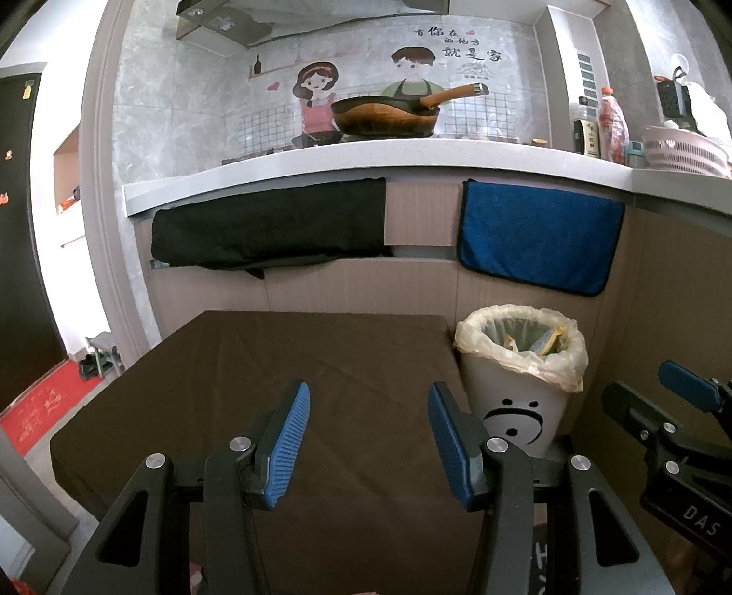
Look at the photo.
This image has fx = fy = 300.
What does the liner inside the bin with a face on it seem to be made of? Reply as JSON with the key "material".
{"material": "plastic"}
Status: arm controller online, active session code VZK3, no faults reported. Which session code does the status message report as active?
VZK3
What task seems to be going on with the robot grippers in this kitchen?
No clear task is under way; the open grippers are held over a covered table with nothing in their grasp.
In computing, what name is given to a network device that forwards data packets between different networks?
A router
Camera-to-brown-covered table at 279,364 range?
0.458 m
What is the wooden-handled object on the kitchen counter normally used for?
It is a pan normally used for cooking food on a stove.
